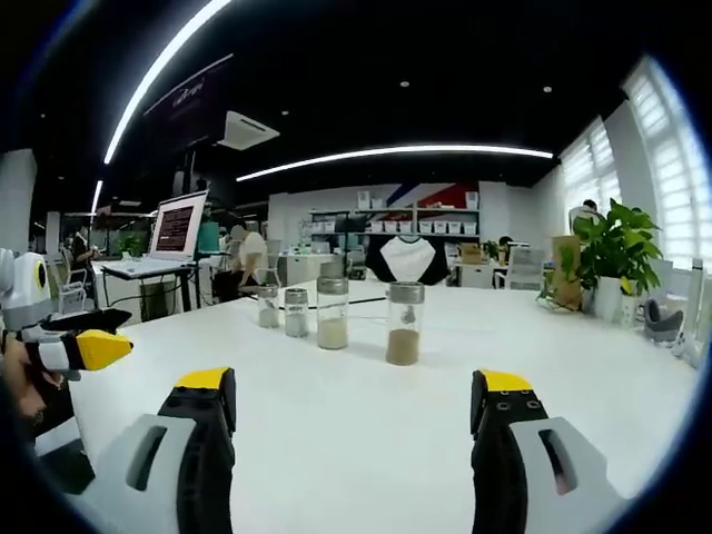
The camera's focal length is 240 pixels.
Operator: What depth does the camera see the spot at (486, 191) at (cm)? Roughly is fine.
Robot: 413 cm
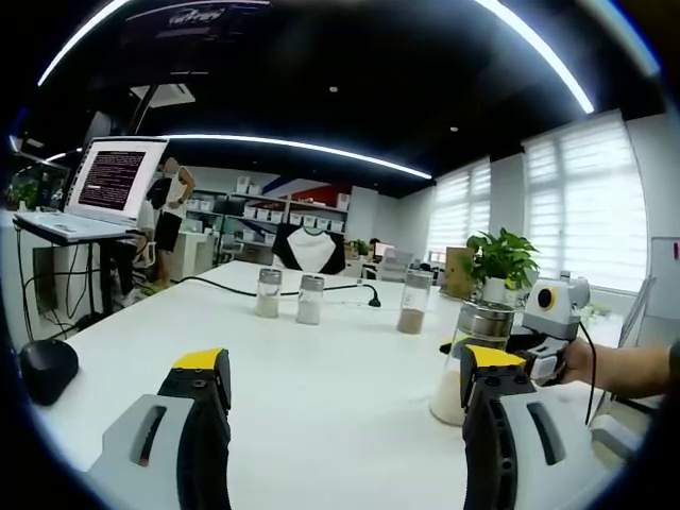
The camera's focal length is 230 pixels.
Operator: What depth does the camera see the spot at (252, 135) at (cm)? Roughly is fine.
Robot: 329 cm
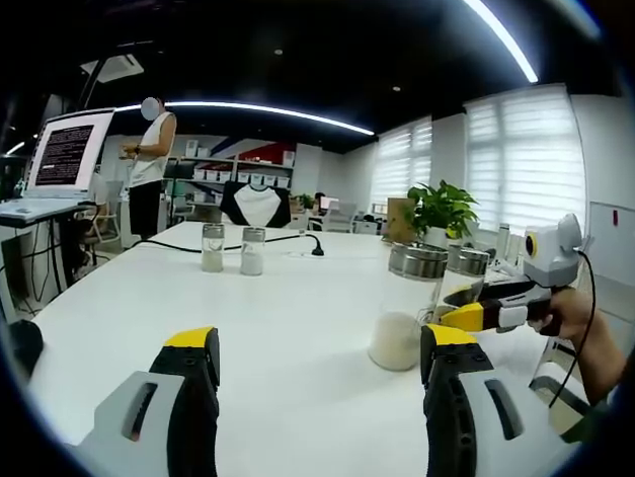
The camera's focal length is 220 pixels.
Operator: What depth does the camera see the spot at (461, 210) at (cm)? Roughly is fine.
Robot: 81 cm
